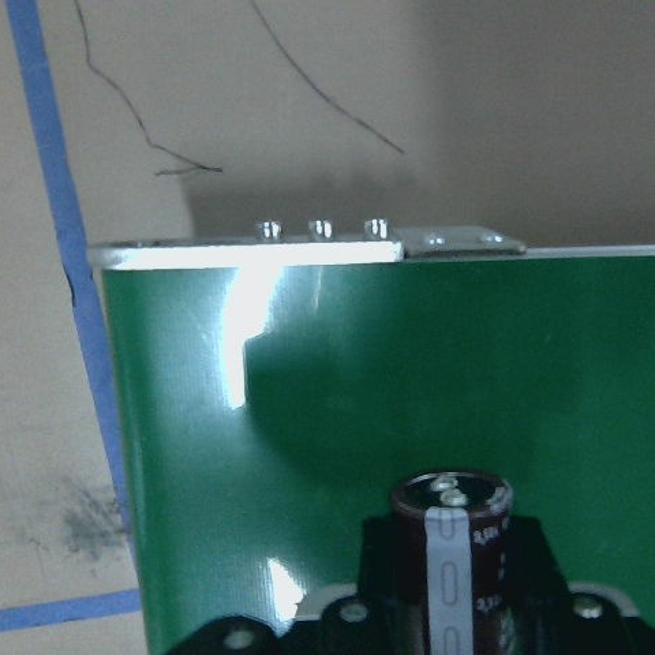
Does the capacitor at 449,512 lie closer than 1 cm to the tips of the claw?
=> no
